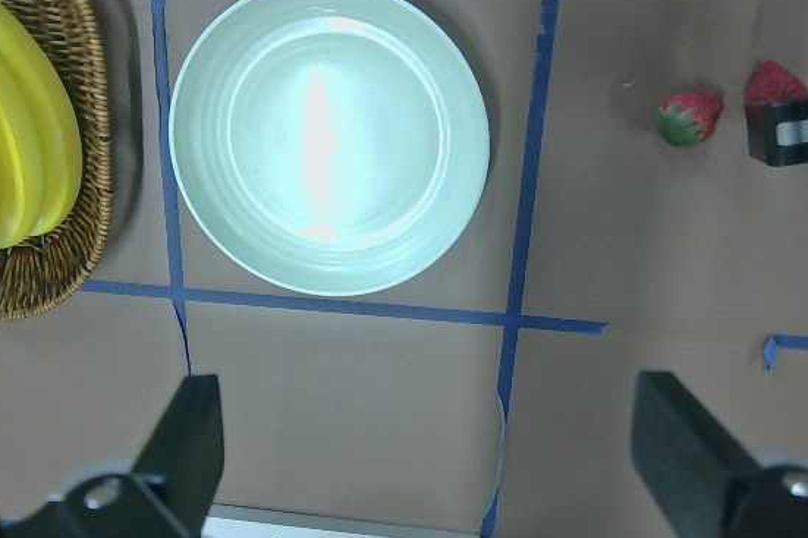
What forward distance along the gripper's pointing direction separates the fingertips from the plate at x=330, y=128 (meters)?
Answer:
About 0.286 m
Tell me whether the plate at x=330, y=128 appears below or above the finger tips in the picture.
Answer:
Above
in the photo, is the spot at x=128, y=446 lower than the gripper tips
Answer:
Yes
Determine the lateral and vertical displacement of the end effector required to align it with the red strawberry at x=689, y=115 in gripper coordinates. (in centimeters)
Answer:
15.9 cm to the right / 5.1 cm up
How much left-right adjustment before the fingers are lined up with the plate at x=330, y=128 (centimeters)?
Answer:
4.7 cm to the left
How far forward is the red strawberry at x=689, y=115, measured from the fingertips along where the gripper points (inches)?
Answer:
About 9.6 in
